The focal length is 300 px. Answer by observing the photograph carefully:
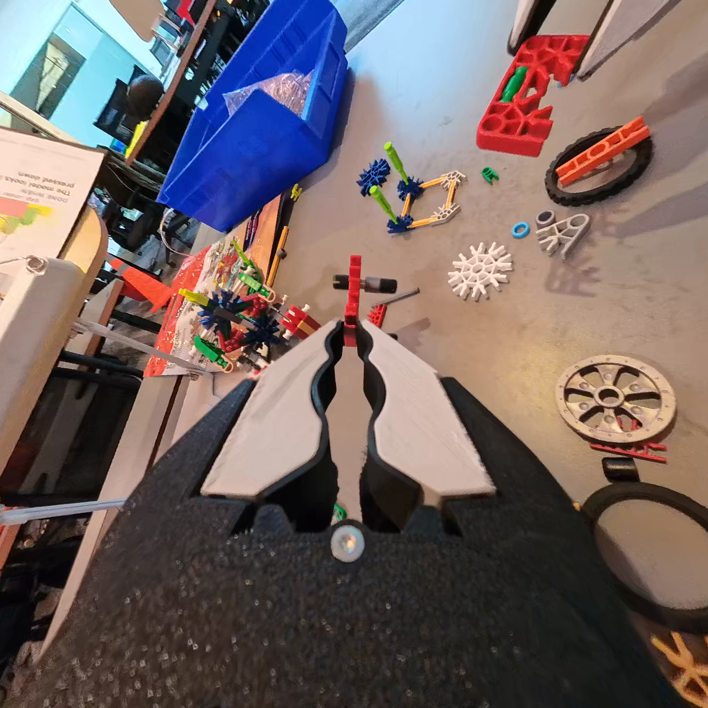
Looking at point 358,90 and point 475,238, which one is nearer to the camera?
point 475,238

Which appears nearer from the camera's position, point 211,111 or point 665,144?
point 665,144

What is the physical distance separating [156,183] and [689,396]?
414.6 cm

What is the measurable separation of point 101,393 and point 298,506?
143.2cm

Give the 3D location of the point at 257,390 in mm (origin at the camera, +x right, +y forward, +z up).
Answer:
(-29, 90, -11)

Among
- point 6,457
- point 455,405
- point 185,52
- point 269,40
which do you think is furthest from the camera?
point 185,52

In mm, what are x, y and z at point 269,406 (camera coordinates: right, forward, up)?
(-24, 85, -15)

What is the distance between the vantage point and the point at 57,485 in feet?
3.460

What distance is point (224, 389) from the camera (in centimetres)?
34.0

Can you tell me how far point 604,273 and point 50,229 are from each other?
0.370 meters

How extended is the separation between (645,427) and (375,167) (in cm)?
29.1

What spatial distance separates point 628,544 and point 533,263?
0.451ft

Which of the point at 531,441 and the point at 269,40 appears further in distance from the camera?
the point at 269,40

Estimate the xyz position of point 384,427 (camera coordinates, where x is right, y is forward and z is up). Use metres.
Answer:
(0.008, 0.079, -0.019)

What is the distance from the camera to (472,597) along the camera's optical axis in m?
0.045

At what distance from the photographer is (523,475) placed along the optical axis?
0.218 feet

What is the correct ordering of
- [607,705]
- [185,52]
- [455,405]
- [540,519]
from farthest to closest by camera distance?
[185,52]
[455,405]
[540,519]
[607,705]

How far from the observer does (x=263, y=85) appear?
42.2 cm

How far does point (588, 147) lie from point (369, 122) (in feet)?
0.817

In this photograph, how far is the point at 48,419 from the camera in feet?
3.385

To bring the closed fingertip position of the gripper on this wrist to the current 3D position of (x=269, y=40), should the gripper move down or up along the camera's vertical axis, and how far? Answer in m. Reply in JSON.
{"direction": "up", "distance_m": 0.426}

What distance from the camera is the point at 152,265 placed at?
4.238m

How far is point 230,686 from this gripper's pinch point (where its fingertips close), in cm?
12.9

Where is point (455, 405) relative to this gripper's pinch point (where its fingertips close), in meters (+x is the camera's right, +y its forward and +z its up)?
(0.029, -0.066, -0.030)

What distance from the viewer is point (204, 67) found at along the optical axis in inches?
73.89

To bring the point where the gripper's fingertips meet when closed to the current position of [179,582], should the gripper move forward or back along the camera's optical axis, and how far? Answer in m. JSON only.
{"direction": "back", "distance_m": 0.105}

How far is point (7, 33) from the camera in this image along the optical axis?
4235mm
